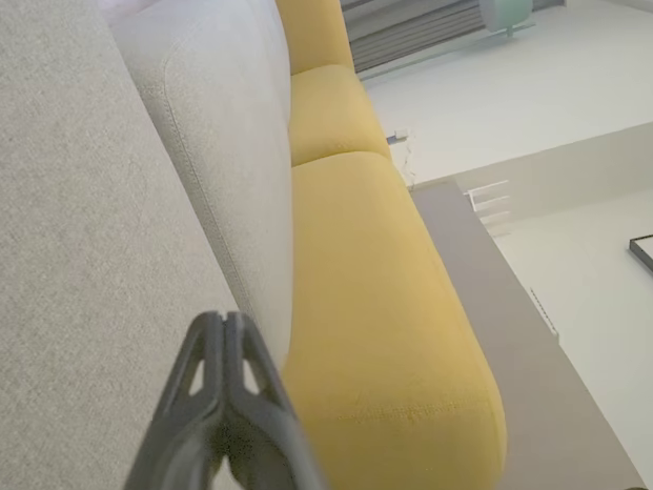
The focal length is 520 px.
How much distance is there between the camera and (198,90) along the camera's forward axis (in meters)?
0.680

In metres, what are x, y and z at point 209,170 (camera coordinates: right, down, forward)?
(-0.153, -0.098, 0.669)

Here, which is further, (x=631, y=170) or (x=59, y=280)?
(x=631, y=170)

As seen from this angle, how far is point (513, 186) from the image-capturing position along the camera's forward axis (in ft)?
7.164

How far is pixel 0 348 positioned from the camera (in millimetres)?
172

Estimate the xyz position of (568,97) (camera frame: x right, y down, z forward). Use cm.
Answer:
(102.3, -63.2, 249.8)

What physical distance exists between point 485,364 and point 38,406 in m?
0.898

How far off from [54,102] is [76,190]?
49mm

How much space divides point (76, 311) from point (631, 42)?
3280mm

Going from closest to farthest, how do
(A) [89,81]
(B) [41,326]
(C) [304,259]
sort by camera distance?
1. (B) [41,326]
2. (A) [89,81]
3. (C) [304,259]

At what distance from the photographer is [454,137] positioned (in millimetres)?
2457

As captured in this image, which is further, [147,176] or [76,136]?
[147,176]

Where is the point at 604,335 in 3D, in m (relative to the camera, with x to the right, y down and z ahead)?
(0.782, 0.265, 1.626)

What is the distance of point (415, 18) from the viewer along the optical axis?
12.374 ft

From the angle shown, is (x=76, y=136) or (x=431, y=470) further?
(x=431, y=470)

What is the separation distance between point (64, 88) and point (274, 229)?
69.1cm

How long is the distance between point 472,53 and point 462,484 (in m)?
3.060

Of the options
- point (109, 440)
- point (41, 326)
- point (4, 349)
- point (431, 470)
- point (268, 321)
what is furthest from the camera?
point (431, 470)

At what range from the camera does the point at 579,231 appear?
2102mm

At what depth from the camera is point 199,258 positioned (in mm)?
430

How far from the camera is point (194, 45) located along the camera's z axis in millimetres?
761

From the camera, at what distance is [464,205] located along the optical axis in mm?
1988

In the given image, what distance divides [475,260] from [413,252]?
1.706ft
